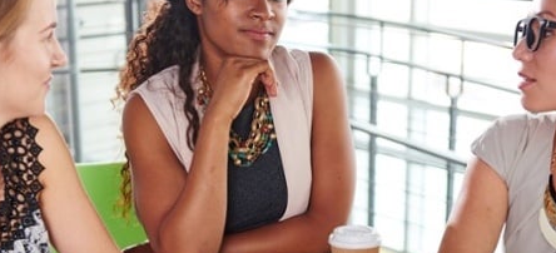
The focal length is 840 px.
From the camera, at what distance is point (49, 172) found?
3.85ft

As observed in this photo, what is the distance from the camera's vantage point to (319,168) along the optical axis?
1.45 meters

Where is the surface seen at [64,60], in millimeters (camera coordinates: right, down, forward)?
(-278, -86, 1101)

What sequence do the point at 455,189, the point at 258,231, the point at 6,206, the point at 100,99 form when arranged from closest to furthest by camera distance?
the point at 6,206
the point at 258,231
the point at 455,189
the point at 100,99

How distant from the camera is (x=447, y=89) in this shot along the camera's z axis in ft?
11.1

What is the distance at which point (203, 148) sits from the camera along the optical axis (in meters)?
1.32

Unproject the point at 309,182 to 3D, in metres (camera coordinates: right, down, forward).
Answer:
(0.06, 0.10, 1.45)

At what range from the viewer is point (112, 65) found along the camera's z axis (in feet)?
15.0

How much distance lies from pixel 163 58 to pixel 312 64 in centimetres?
27

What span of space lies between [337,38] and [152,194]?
15.1 ft

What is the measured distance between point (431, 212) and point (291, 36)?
5.85 feet

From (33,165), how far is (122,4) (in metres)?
3.65

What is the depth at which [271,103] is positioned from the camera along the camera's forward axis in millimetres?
1452

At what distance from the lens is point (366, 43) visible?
5.75 metres

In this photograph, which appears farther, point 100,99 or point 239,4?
point 100,99

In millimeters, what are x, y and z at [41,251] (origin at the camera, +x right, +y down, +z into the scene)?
(-318, 168, 1150)

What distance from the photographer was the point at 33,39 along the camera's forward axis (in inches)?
40.6

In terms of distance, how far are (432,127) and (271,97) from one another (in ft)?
11.2

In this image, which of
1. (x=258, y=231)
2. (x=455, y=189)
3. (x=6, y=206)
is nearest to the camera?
(x=6, y=206)

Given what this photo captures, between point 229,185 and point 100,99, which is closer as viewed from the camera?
point 229,185

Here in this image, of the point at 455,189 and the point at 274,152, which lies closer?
the point at 274,152

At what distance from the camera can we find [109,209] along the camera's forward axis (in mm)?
1631

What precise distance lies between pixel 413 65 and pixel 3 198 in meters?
2.53
